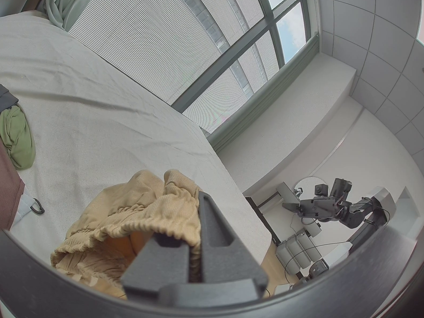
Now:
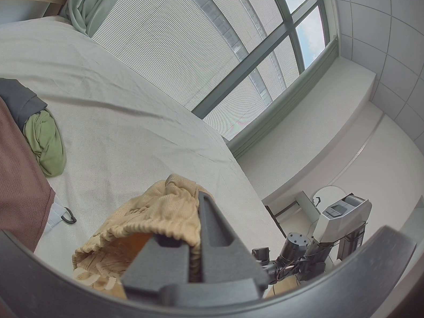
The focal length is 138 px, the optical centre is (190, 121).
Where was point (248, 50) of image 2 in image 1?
[230, 45]
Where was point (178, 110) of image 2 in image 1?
[156, 104]
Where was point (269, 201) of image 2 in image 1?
[250, 193]
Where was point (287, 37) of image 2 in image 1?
[267, 32]
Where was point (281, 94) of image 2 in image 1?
[261, 88]
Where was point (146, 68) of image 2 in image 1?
[123, 62]
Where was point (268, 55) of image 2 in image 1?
[249, 50]
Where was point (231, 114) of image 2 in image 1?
[210, 107]
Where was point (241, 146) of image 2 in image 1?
[222, 139]
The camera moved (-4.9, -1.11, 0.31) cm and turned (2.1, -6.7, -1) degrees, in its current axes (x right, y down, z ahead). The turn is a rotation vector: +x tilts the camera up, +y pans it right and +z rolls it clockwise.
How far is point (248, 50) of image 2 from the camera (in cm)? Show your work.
Same point in image 1: (230, 45)
Lens distortion: too large to triangulate
Depth ≈ 137.4 cm
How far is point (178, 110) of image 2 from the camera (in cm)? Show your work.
Same point in image 1: (156, 104)
Lens distortion: small
Without the rotation = (156, 104) rotated by (-2.1, 6.7, 1) degrees = (173, 109)
Shift in x = 173 − 178 = -5 px, too small to triangulate
Depth ≈ 114.7 cm
